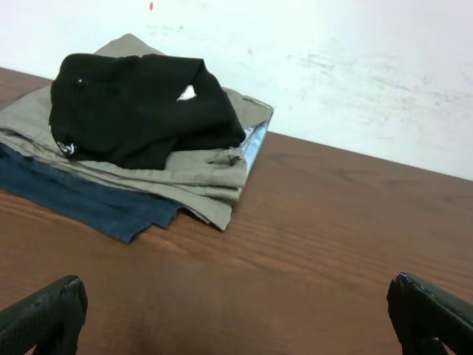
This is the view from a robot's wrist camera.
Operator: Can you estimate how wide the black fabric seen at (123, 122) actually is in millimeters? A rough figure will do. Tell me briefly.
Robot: My estimate is 201 mm.
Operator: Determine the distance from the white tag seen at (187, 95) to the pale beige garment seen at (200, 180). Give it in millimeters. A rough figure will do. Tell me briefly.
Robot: The distance is about 138 mm.
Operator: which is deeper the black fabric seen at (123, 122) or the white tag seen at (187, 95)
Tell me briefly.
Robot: The white tag is further.
